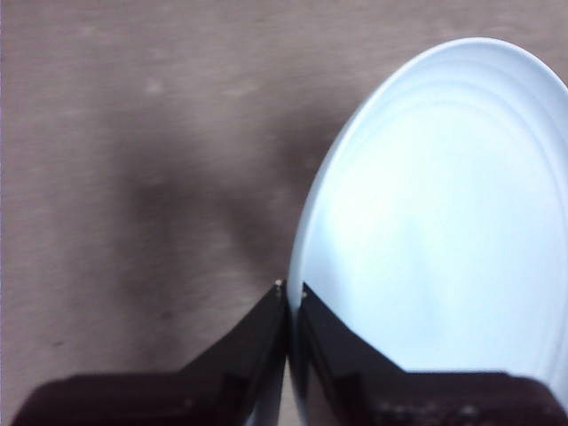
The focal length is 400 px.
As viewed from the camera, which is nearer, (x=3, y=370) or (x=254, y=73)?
(x=3, y=370)

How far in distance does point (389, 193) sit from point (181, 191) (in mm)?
210

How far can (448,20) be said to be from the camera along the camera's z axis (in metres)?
0.463

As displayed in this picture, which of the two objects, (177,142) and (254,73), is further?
(254,73)

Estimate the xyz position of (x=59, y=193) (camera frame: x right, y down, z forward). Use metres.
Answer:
(-0.180, -0.015, 0.315)

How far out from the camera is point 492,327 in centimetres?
20.3

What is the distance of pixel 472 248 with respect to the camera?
19.7cm

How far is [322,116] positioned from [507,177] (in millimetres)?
210

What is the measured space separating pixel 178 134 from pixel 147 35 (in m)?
0.111

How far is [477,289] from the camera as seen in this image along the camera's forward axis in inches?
7.81

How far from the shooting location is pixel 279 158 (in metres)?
0.360

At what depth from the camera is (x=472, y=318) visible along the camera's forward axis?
0.197 metres

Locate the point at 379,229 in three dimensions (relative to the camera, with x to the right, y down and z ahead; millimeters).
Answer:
(37, 7, 169)

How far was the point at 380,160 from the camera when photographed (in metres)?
0.165

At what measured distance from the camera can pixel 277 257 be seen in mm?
326

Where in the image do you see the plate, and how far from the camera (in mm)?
[435,223], 185 mm

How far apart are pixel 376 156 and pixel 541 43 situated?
0.448 meters
